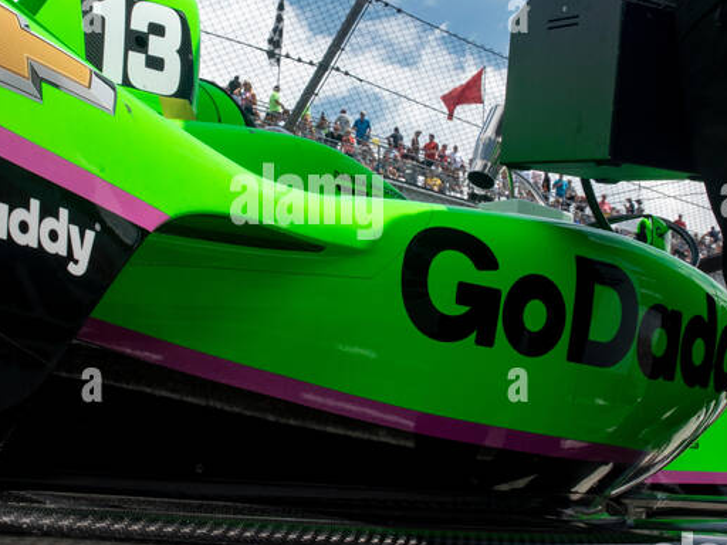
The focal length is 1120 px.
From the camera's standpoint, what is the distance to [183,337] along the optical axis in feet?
6.11

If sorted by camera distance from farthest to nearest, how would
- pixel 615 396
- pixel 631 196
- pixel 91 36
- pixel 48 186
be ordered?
1. pixel 631 196
2. pixel 91 36
3. pixel 615 396
4. pixel 48 186

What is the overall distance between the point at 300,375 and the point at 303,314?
11 cm

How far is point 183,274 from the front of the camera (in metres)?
1.85

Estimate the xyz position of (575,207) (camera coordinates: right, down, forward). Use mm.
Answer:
(1952, -597, 10439)

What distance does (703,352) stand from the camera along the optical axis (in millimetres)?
2770

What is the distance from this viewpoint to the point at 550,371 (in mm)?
2372

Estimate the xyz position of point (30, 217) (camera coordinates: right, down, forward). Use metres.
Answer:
(-0.47, -0.08, 1.56)

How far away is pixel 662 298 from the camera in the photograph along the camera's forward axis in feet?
8.61

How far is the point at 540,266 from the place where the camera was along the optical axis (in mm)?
2356

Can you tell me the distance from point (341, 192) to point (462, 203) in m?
0.32

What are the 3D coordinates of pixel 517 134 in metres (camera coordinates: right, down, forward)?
(0.32, -0.29, 2.34)

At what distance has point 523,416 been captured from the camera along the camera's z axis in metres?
2.34

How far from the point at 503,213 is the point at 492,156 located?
0.73m

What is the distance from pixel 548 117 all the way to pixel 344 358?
0.66m

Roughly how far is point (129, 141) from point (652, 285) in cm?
137

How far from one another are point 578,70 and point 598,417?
0.79m

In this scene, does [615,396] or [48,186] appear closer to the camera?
[48,186]

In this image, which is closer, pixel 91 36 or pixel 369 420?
pixel 369 420

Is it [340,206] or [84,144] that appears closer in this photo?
[84,144]

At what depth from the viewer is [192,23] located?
329 centimetres

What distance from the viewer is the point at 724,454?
17.7 ft

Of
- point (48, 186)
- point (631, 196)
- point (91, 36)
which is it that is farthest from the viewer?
point (631, 196)
